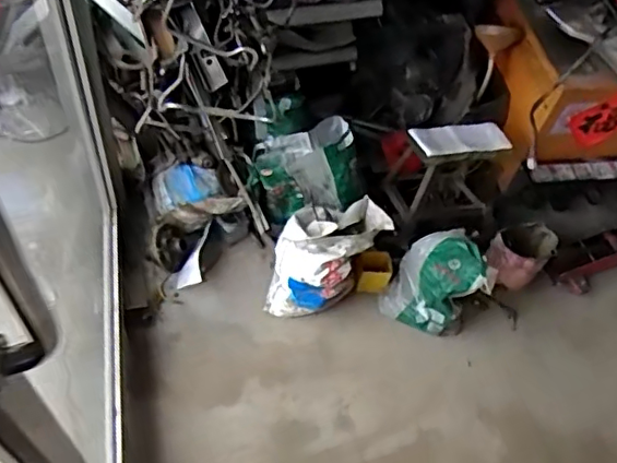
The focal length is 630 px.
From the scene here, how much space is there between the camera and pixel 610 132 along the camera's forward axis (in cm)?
158.6

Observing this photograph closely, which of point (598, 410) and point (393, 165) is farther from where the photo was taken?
point (393, 165)

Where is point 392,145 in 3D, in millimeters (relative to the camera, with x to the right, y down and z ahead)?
(221, -218, 1631)

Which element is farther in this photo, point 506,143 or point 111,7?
point 506,143

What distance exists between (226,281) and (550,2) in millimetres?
981

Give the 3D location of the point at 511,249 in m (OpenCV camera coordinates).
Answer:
(0.513, 0.049, 1.561)

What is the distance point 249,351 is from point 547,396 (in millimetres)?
710

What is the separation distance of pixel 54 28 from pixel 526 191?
1224 mm

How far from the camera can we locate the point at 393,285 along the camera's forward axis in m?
1.551

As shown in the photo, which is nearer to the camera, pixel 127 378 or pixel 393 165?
pixel 127 378

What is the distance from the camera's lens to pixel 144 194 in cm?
159.7

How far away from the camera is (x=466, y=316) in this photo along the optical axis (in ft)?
5.365

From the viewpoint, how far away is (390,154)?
5.368ft

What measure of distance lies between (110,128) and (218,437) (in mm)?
787

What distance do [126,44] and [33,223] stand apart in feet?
1.633

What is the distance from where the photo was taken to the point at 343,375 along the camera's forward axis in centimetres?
147.3

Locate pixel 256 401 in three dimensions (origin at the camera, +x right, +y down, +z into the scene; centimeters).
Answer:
(-11.8, 39.2, 142.3)

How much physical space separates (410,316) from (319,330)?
0.745 ft

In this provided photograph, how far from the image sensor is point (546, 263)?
1590 millimetres

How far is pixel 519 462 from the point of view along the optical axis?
1.391 metres

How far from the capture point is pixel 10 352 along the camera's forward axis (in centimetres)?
50.8
